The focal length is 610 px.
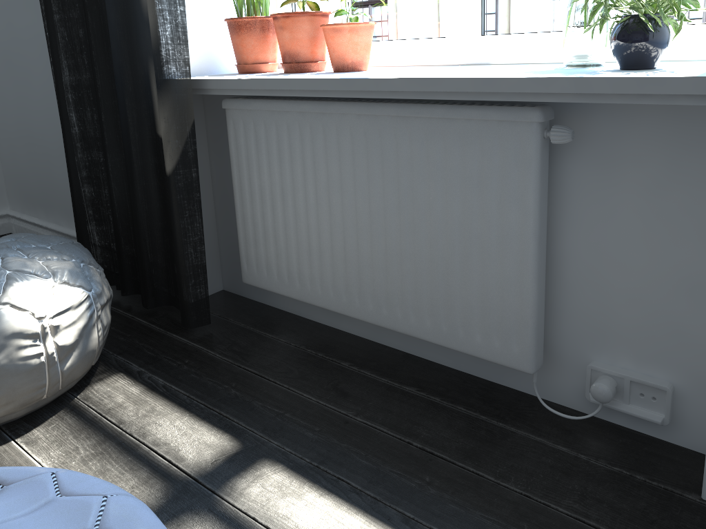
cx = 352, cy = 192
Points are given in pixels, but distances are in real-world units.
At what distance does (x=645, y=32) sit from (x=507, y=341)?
707 millimetres

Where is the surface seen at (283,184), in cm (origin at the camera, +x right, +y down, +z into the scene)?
(-20, -2, 174)

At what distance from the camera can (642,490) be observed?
3.76 ft

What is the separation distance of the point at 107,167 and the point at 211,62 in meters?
0.49

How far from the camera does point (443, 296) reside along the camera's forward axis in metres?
1.46

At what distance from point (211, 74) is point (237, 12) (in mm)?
231

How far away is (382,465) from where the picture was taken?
1.25 meters

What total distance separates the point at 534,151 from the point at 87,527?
3.22 ft

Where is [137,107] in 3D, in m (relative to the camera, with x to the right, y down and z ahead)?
(-0.66, -0.26, 1.85)

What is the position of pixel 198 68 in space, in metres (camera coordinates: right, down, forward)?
(-0.52, -0.41, 2.02)

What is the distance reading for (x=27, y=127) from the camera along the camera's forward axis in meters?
2.73

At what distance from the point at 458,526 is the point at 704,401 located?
1.84 ft

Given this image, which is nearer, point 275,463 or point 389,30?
point 275,463

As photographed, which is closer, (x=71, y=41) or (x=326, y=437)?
(x=326, y=437)

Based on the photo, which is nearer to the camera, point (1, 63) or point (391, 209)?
point (391, 209)

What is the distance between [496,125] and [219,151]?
1.08m

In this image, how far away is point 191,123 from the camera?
1754 mm

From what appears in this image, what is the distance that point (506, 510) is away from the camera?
111 centimetres

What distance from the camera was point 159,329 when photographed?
1.92 meters

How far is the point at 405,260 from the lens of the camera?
59.5 inches

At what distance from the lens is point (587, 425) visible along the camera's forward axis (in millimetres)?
1344

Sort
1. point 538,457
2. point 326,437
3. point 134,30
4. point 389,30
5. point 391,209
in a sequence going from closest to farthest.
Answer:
point 538,457 < point 326,437 < point 391,209 < point 134,30 < point 389,30

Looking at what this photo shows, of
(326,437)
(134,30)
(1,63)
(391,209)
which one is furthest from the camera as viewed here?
(1,63)
